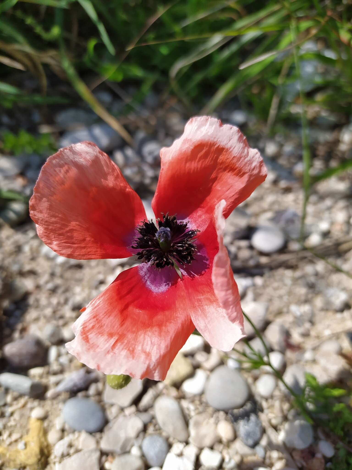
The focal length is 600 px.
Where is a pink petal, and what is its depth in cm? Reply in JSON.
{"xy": [85, 205], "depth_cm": 17.7}
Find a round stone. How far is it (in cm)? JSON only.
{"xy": [171, 418], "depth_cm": 20.2}
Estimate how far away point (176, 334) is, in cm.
16.7
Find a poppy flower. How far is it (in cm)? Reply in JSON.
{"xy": [161, 246], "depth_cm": 18.6}
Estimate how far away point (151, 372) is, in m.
0.160
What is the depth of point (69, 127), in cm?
28.0
